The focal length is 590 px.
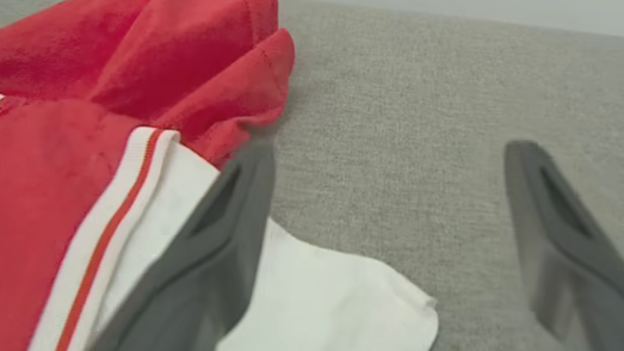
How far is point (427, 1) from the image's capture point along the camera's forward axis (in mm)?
583

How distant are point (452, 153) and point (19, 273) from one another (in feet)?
0.61

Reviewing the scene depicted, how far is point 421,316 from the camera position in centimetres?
21.2

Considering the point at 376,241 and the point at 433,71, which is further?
the point at 433,71

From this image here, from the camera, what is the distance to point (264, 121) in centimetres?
27.8

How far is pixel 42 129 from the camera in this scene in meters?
0.25

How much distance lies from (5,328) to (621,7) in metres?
0.59

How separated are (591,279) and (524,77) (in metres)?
0.28

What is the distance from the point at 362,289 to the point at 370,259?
0.047ft

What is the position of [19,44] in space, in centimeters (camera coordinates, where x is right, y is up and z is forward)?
(-13.2, 6.0, 27.5)

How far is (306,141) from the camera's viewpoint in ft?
0.92

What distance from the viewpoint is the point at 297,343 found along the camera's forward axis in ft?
0.66

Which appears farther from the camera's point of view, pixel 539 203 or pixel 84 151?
pixel 84 151

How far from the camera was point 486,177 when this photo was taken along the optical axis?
0.876 ft

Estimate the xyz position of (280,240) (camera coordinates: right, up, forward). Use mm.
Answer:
(-12, -25, 234)

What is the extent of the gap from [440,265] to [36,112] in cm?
18.0

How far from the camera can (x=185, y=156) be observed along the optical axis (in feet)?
0.77

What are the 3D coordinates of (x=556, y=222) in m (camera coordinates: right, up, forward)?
(0.037, -0.007, 0.085)

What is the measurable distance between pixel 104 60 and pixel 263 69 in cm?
7.4

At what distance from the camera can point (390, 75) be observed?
0.33 m

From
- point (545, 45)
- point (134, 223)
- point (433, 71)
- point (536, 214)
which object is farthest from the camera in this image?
point (545, 45)

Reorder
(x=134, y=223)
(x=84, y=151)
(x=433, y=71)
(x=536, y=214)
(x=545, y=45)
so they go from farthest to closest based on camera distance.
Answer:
(x=545, y=45)
(x=433, y=71)
(x=84, y=151)
(x=134, y=223)
(x=536, y=214)
